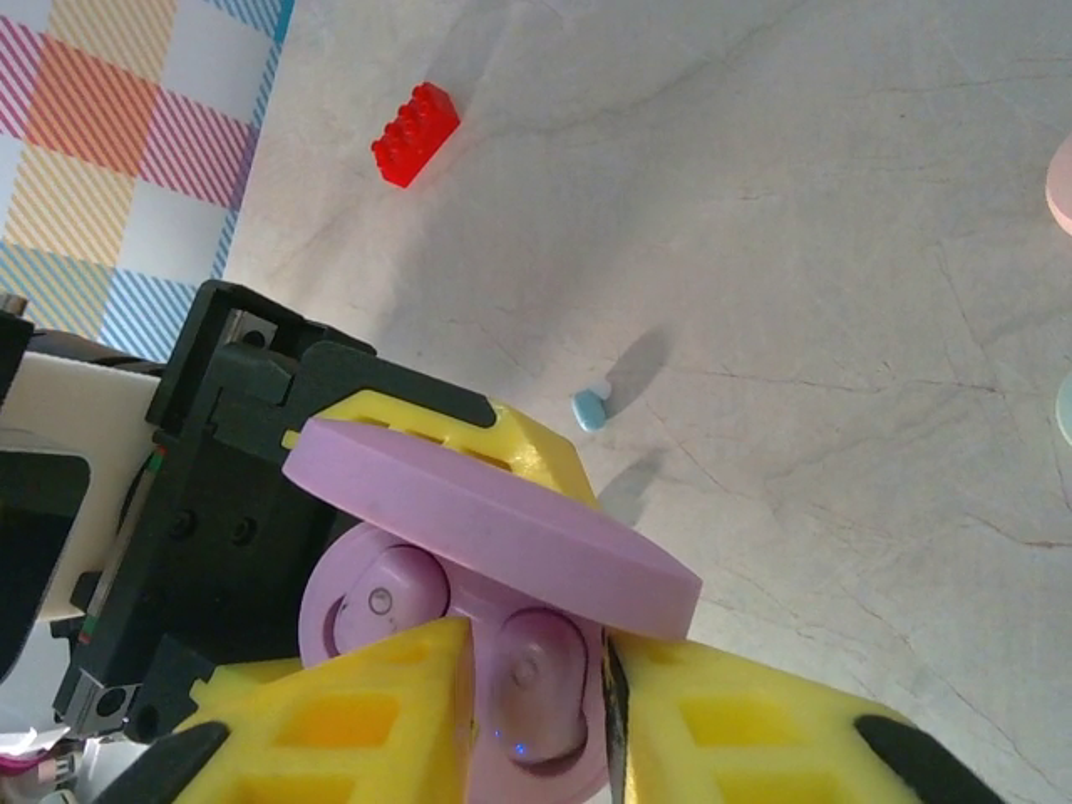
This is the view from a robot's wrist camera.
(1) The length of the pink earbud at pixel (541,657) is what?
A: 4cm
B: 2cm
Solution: B: 2cm
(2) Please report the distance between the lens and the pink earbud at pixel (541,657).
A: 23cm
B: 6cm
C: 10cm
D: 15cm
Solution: C: 10cm
